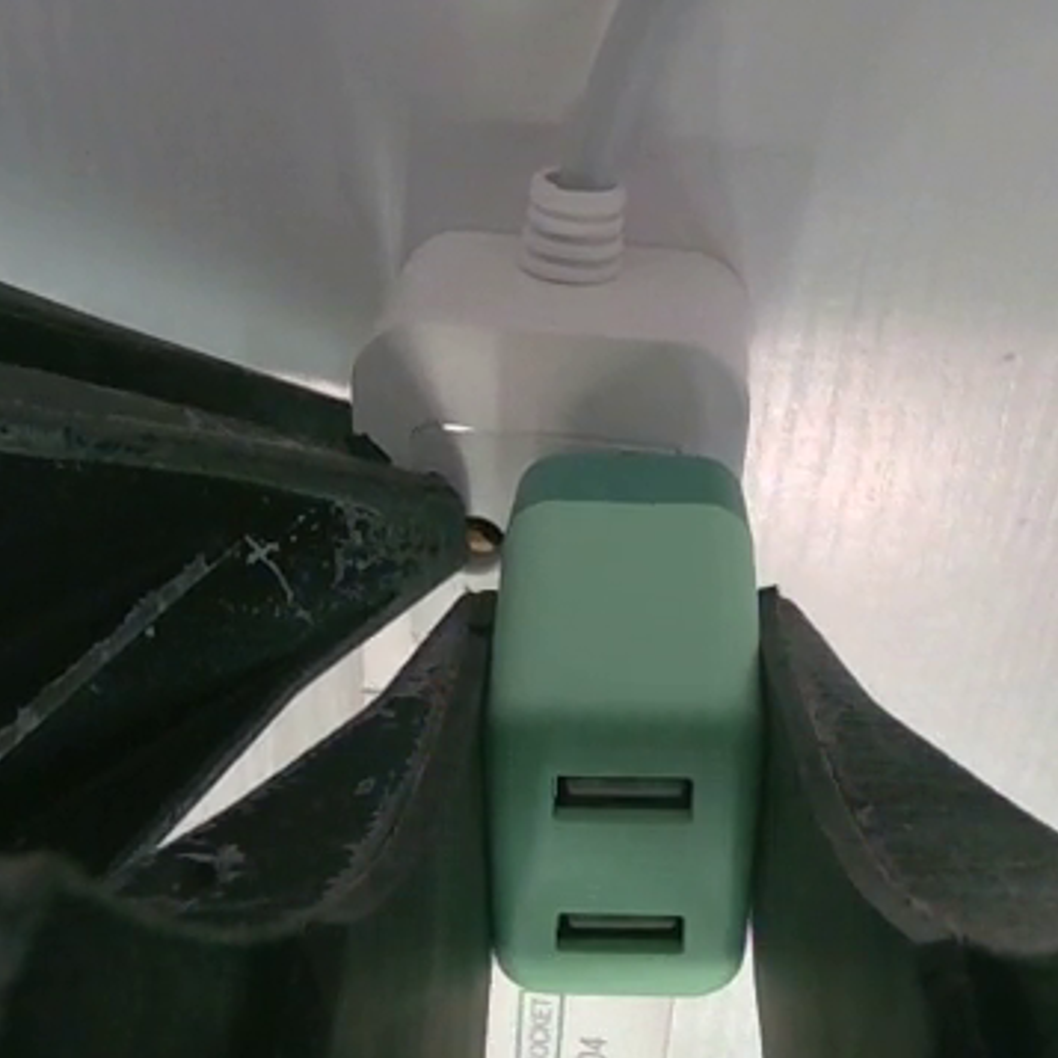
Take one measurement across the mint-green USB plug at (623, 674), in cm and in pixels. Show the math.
Actual size ≈ 5.3 cm
Endpoints: (623, 454), (623, 994)
Apparent size = 994 − 454 = 540 px
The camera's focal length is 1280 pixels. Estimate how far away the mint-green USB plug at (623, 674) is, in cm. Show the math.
Depth = focal length × actual size ÷ apparent size = 1280 × 5.3 ÷ 540 = 12.6 cm
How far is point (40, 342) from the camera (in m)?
0.119
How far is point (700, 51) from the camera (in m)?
0.154
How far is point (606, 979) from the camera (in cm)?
11.7
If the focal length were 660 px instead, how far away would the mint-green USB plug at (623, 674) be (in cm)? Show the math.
Depth = focal length × actual size ÷ apparent size = 660 × 5.3 ÷ 540 = 6.5 cm
